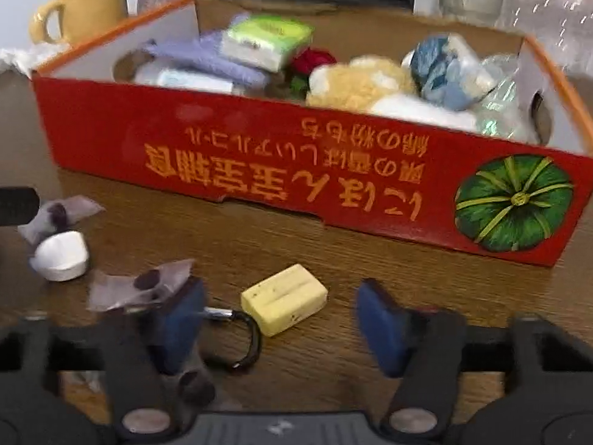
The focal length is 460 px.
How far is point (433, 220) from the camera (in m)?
0.216
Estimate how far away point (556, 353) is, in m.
0.074
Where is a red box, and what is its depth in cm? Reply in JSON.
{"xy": [458, 190], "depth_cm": 20.2}
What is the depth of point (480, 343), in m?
0.083
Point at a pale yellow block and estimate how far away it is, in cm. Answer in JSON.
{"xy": [282, 300], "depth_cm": 18.4}
